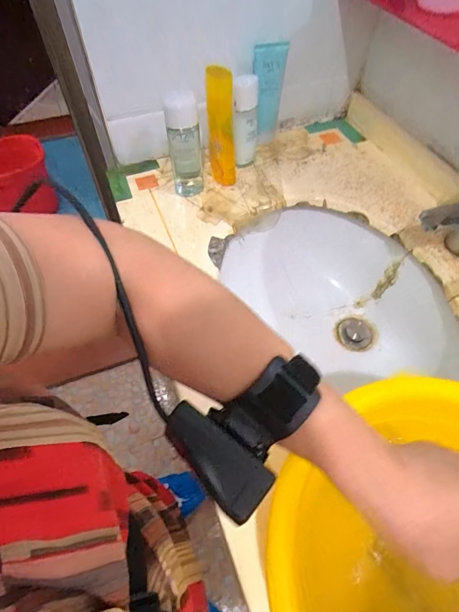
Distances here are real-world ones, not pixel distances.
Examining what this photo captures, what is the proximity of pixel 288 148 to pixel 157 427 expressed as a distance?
87.3 cm

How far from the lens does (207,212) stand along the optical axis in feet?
1.984

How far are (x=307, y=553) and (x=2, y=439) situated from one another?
0.279 meters

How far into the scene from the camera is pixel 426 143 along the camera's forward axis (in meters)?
0.644

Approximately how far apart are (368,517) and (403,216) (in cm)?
52.5

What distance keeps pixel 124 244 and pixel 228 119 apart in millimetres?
438

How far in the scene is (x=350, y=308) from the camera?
699mm

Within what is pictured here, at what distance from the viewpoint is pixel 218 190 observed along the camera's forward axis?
636mm

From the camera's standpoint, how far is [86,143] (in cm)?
72.2

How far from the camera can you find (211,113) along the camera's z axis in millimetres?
569

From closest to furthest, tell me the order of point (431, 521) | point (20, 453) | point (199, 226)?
point (20, 453) < point (431, 521) < point (199, 226)

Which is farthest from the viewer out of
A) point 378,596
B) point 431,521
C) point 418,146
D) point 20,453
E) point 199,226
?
point 418,146

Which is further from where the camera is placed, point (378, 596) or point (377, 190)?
point (377, 190)

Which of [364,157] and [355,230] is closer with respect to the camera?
[355,230]

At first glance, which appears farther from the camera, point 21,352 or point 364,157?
point 364,157

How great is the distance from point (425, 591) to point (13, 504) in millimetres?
332

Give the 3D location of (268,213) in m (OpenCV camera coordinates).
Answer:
(0.067, -0.160, 0.630)

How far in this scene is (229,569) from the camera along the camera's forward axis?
37.93 inches

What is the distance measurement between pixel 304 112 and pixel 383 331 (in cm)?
48.6

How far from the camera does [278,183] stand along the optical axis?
64.9 centimetres

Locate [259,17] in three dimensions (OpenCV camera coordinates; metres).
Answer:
(0.060, -0.577, 0.727)

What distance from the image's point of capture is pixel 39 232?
0.641 feet

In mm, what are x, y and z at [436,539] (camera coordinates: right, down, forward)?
(111, 126, 195)
